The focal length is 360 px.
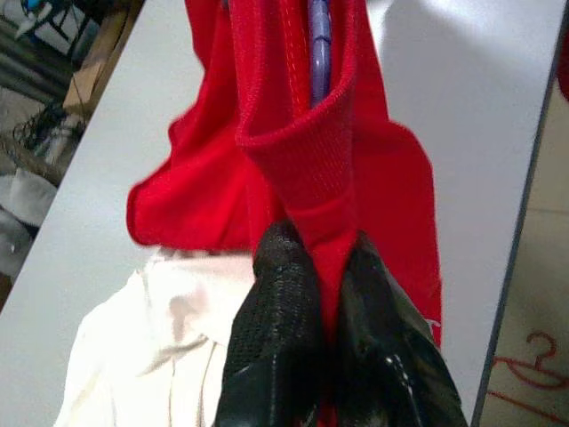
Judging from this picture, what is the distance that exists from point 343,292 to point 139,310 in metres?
0.313

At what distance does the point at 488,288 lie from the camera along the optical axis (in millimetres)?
194

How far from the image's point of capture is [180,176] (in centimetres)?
22.8

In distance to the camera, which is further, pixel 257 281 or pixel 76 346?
pixel 76 346

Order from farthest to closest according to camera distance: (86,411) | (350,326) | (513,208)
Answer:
(86,411) → (513,208) → (350,326)

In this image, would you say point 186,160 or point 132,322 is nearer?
point 186,160

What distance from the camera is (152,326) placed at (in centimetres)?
28.6

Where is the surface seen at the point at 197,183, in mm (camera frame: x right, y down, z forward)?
(-57, -18, 228)

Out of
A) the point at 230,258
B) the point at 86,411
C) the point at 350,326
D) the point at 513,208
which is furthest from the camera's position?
the point at 86,411

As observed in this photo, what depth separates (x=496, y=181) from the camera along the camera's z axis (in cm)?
21.0

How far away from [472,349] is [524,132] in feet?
0.425

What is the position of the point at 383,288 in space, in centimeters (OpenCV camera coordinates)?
(1.7, 1.3, 6.1)

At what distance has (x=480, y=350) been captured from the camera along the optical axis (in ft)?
0.610

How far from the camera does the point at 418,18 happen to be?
0.921ft

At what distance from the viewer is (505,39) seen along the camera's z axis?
235 mm

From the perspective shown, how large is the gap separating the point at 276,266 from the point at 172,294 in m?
0.221

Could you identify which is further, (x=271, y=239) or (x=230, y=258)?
(x=230, y=258)

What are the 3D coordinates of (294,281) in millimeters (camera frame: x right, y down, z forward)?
(1, 12, 62)

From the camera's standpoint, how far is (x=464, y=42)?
25.1 centimetres

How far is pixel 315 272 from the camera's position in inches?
2.56

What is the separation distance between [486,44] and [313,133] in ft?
0.818

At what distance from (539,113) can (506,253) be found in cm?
8.8

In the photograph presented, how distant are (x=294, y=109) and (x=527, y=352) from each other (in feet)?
2.927
